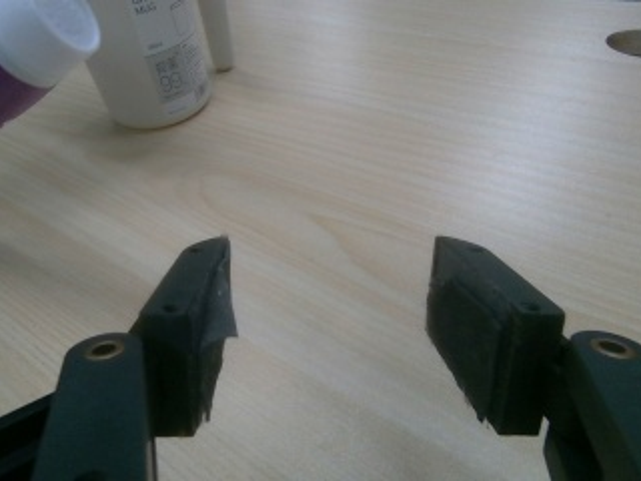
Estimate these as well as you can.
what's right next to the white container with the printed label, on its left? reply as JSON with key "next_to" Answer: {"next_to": "purple container with a white cap"}
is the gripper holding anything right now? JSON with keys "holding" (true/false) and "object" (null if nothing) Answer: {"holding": false, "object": null}
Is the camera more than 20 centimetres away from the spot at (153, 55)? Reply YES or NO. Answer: YES
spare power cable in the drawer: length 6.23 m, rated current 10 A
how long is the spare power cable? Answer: 6.23 m
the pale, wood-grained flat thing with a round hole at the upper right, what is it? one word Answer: table
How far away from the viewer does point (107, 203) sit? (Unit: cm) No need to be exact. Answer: 22 centimetres
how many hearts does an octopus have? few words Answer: three hearts
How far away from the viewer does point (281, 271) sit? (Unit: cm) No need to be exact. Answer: 18 centimetres
